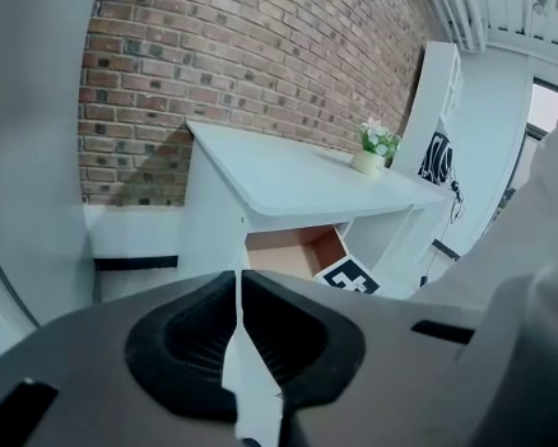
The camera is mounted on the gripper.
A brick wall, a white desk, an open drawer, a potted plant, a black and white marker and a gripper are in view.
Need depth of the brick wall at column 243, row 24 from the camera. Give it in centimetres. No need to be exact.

approximately 46 centimetres

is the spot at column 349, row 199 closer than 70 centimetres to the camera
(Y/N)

Y

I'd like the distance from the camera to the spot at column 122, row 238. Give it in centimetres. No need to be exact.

approximately 67 centimetres

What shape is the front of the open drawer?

The front of the open drawer is a flat four-sided panel.

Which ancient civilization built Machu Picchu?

The Inca civilization built Machu Picchu.

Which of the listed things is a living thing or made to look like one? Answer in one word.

Plant

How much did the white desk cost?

Can't tell from a photo.

